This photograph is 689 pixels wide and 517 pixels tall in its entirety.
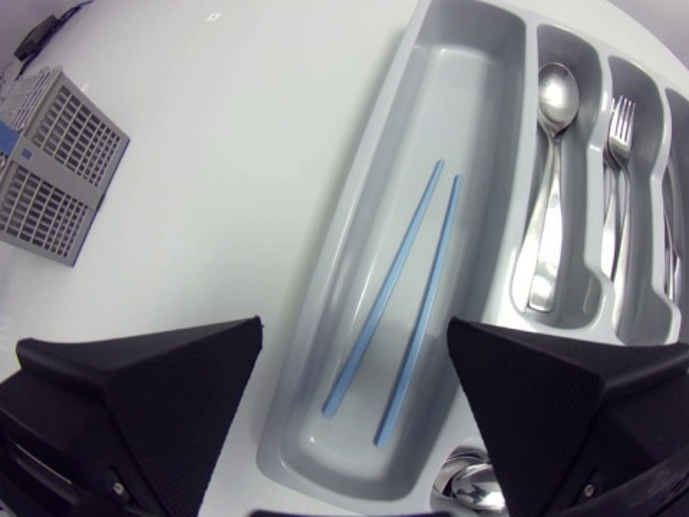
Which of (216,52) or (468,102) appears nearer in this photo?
(468,102)

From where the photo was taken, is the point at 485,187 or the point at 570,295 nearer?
the point at 570,295

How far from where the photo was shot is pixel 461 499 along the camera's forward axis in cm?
14.2

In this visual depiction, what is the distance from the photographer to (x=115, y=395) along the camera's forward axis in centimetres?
4.0

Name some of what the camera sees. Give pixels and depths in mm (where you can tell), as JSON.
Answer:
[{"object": "spoon", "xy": [553, 171], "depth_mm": 192}, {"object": "basket", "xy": [49, 164]}, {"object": "fork", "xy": [619, 158], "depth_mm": 184}]

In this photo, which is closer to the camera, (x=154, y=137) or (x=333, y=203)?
(x=333, y=203)

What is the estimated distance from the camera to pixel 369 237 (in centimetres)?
19.5

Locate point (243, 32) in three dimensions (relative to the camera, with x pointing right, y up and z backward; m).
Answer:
(-0.114, 0.245, -0.282)

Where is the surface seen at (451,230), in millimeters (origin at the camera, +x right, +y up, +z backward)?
(67, 17, -197)

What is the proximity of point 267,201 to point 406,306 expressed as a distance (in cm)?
11.8

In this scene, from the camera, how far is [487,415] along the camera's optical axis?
77mm

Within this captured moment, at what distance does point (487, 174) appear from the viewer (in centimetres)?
20.3

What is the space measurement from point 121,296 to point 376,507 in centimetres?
23.8

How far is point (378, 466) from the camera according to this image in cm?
16.7

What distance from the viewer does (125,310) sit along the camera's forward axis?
21.8 centimetres

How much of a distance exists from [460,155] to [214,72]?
9.74 inches

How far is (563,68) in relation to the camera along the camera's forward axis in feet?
0.61

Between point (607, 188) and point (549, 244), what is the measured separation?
0.251ft
